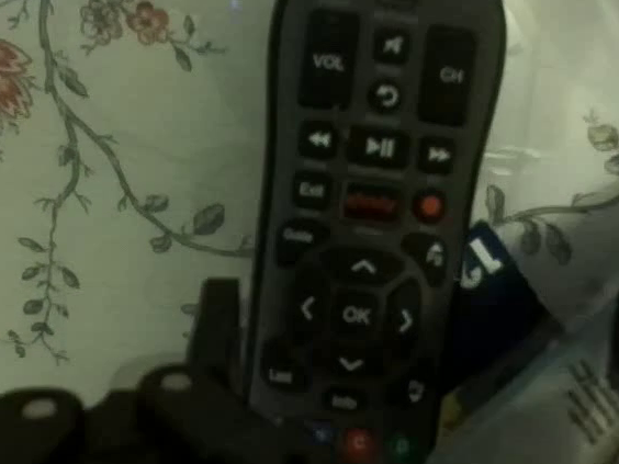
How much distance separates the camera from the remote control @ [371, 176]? 176 mm.
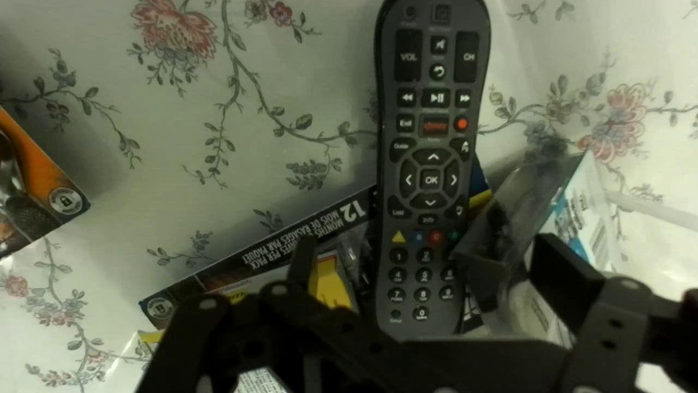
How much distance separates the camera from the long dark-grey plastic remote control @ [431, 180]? 190 mm.
